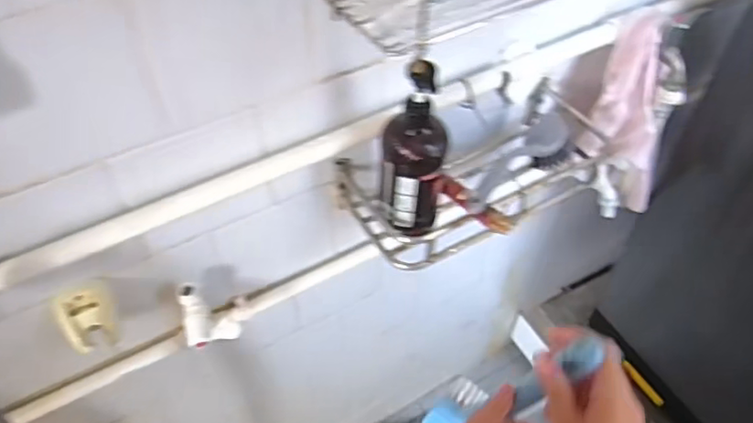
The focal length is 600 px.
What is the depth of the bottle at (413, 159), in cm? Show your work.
Opposite edges: (417, 59), (410, 238)
True span ≈ 18.7 cm
Span in pixels = √((417 - 410)² + (238 - 59)²) = 179 px
Distance = focal length · true span / span in pixels = 600 · 18.7 / 179 = 62.7 cm
